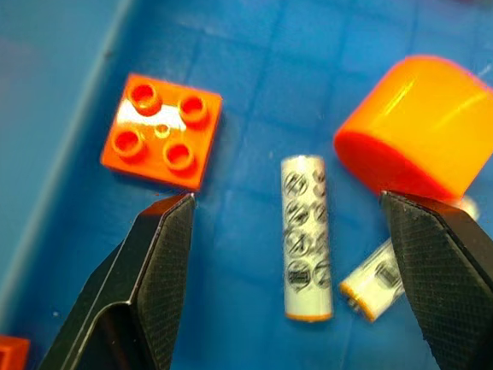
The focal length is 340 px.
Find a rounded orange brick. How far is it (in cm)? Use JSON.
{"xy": [425, 126], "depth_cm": 8.7}
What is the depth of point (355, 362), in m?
0.102
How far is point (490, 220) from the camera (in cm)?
11.1
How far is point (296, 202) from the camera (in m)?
0.102
